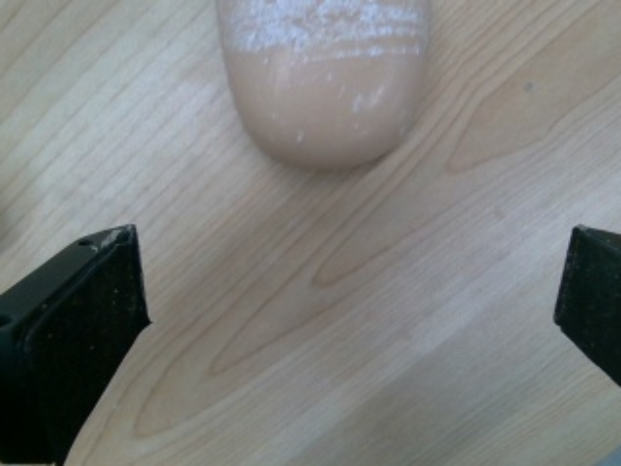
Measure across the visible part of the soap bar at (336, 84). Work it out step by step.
Real size: about 5.3 cm
Opposite edges: (230, 84), (423, 84)
Apparent size = 423 - 230 = 193 px
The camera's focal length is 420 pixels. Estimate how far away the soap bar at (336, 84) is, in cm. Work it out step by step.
Depth = focal length * real size / apparent size = 420 * 5.3 / 193 = 11.5 cm
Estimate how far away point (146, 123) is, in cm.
13.6
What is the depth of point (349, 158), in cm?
12.2
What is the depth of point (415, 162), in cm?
13.8
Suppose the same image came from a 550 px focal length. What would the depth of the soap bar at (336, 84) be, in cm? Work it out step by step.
Depth = focal length * real size / apparent size = 550 * 5.3 / 193 = 15.1 cm
